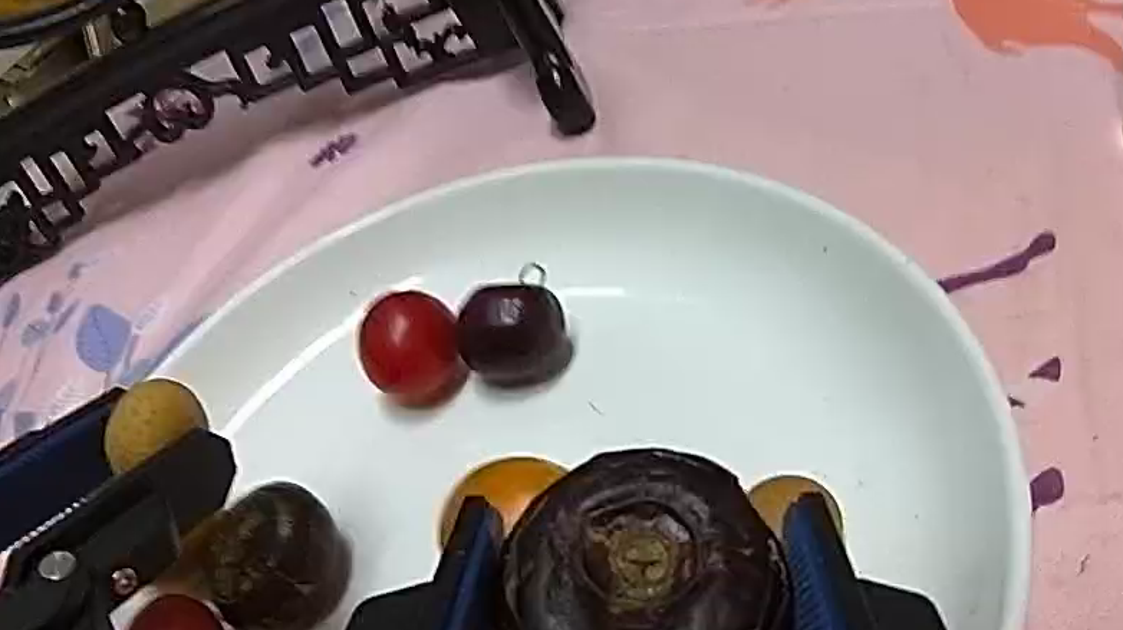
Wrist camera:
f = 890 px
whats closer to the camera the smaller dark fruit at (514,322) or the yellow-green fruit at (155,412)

The yellow-green fruit.

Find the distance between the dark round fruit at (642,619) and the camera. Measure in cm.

10.4 centimetres.

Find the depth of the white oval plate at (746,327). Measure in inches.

9.5 inches.

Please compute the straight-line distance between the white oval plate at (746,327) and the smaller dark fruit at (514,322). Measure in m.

0.063 metres.

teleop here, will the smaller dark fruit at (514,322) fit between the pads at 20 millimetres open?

No.

